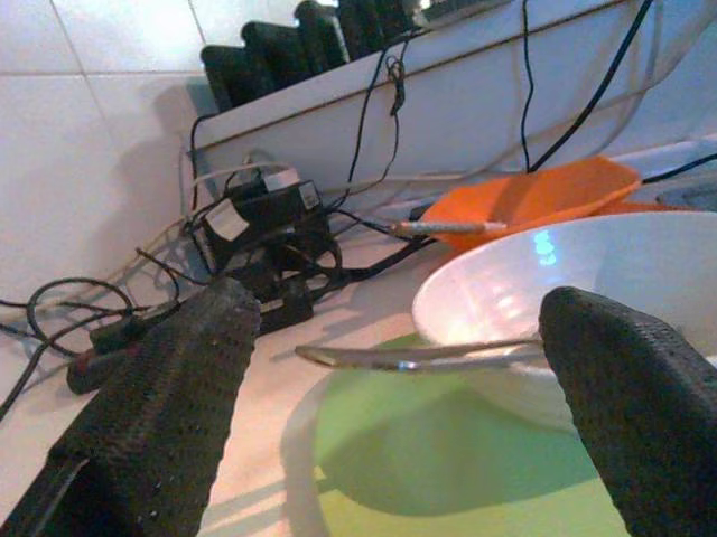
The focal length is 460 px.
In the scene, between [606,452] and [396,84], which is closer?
[606,452]

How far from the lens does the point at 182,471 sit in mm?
66

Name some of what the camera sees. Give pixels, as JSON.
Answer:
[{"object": "spoon handle", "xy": [382, 356]}]

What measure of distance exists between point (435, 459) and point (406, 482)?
0.057 ft

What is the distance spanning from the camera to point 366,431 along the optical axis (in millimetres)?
239

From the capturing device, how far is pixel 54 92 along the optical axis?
56.0cm

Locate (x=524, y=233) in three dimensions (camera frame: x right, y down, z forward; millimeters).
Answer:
(96, -21, 268)

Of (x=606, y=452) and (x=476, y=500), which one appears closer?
(x=606, y=452)

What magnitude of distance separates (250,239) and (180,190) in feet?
0.65

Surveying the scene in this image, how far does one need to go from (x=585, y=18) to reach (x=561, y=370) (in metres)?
0.50

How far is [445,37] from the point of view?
51.6 centimetres

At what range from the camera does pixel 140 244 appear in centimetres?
63.5

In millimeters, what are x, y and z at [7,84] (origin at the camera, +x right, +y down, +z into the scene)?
(-407, -212, 514)

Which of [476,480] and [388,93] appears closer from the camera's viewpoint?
[476,480]

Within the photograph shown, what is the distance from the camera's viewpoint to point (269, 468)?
0.830ft

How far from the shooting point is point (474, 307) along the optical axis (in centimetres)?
25.0

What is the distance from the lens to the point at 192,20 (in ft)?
2.56

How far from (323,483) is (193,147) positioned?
0.64 meters
